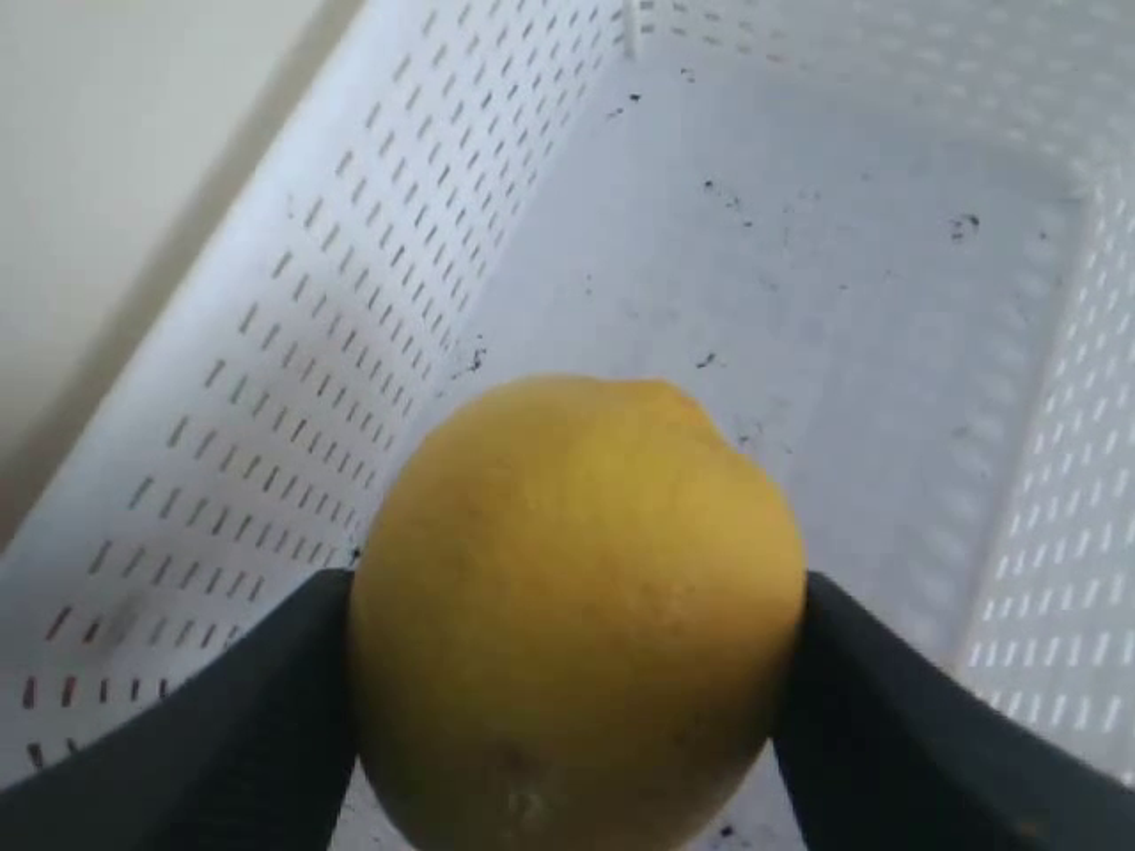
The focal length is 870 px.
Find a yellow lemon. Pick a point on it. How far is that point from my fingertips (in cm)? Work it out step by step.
Where the fingertips would meet: pixel (575, 635), depth ≈ 12.0 cm
Yellow lemon: pixel (577, 598), depth ≈ 8.9 cm
Forward = object depth - fingertip depth = 8.9 - 12.0 = -3.1 cm
Right of the fingertips ≈ 0.0 cm
Down from the fingertips ≈ -1.2 cm
Straight-line distance = √(forward² + right² + down²) = √((-3.1)² + 0.0² + (-1.2)²) = 3.3 cm
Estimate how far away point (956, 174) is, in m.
0.22
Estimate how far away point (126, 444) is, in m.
0.12
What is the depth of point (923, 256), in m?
0.21
